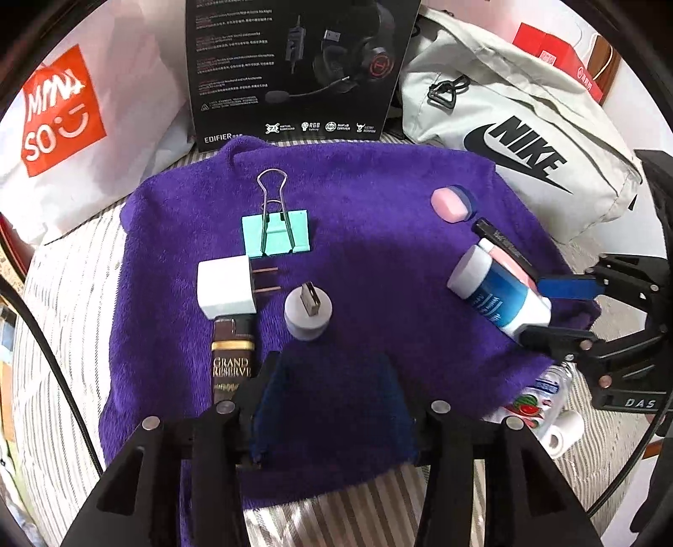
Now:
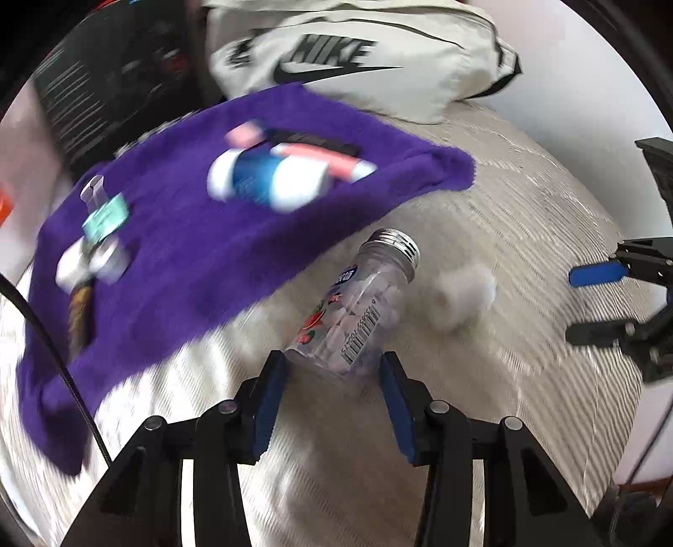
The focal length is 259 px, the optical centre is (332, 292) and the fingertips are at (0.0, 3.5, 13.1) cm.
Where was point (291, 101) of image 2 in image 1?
[491, 185]
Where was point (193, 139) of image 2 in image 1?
[387, 170]
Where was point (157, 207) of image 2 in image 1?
[351, 249]
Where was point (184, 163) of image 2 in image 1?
[379, 200]
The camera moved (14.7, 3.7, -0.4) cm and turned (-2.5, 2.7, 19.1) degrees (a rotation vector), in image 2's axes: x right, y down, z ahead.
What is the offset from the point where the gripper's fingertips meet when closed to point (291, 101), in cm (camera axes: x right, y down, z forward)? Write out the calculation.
Match in image 1: (491, 185)
Lens distortion: too large to triangulate
Depth by eye ≈ 22.5 cm
Right of the camera ≈ -4.5 cm
Down from the camera ≈ -20.9 cm
Offset = (right, down, depth) − fingertips = (-4.5, -20.9, 22.5) − (0.0, 3.5, 13.1) = (-4.5, -24.4, 9.4) cm
Between the fingers? no
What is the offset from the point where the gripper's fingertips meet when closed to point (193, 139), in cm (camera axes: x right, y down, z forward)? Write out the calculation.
Match in image 1: (387, 170)
Lens distortion: too large to triangulate
Depth by eye ≈ 20.7 cm
Right of the camera ≈ -14.6 cm
Down from the camera ≈ -16.0 cm
Offset = (right, down, depth) − fingertips = (-14.6, -16.0, 20.7) − (0.0, 3.5, 13.1) = (-14.6, -19.5, 7.6) cm
Between the fingers? no
